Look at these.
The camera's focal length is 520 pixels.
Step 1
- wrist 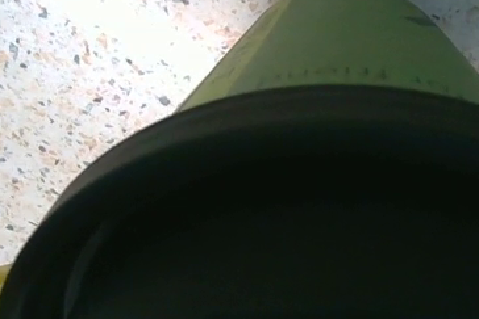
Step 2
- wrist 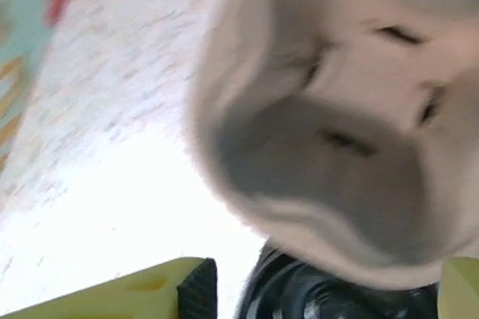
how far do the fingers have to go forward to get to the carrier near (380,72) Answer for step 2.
106 millimeters.
